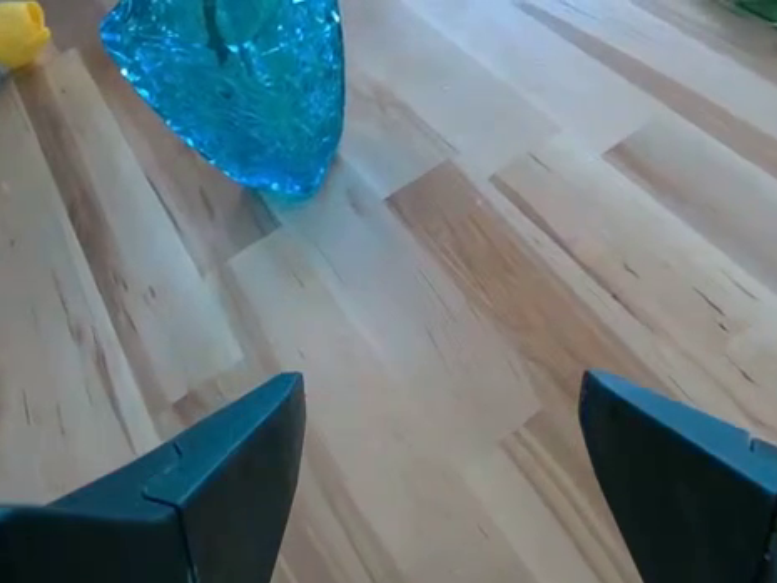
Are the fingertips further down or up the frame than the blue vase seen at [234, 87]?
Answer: The fingertips are further down in the frame.
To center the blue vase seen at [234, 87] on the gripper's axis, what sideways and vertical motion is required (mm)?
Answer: The gripper should go 72 mm left and 60 mm up.
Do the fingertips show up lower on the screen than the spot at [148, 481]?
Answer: No.
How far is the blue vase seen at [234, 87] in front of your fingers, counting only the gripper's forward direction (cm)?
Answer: Still 11.7 cm.
